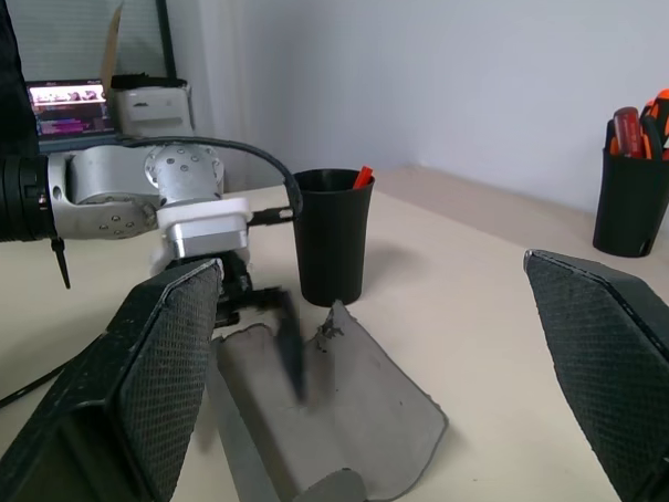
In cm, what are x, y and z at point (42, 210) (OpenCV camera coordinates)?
(-19.0, -2.6, 27.9)

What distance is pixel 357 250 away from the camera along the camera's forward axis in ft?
1.326

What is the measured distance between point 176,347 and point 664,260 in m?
0.564

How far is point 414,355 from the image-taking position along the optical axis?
0.331 meters

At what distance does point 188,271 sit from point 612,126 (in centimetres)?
54.8

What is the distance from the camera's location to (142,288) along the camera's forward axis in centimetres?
7.5

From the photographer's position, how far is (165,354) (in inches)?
2.73

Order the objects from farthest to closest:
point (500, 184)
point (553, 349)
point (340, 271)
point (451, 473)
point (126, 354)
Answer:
point (500, 184), point (340, 271), point (451, 473), point (553, 349), point (126, 354)

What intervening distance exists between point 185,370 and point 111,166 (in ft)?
0.828

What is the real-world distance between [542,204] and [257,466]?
23.45 inches

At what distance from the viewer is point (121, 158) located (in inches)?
11.35

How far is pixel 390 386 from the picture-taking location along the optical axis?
11.40 inches

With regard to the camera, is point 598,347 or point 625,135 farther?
point 625,135

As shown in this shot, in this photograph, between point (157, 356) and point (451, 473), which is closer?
point (157, 356)

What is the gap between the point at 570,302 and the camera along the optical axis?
0.272ft

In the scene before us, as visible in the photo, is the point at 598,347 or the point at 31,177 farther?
the point at 31,177

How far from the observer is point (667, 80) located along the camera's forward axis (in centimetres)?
51.5

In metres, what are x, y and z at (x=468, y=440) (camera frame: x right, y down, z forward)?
(0.078, 0.111, 0.256)

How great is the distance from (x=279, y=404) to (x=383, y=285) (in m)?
0.197

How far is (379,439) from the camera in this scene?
263mm

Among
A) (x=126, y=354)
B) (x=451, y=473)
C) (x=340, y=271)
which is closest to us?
(x=126, y=354)

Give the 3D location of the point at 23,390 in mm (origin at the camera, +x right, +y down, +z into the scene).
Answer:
(-227, 102, 313)
